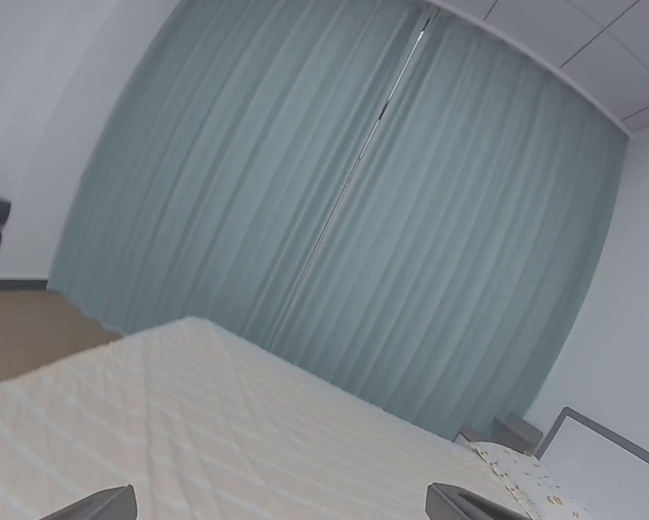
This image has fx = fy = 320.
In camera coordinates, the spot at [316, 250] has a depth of 1801 mm.
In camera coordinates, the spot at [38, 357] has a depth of 1043 mm.
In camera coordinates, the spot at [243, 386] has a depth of 897 mm.
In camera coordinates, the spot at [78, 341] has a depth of 1385 mm.
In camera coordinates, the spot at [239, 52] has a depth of 1898 mm.
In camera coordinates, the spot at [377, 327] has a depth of 1771 mm.
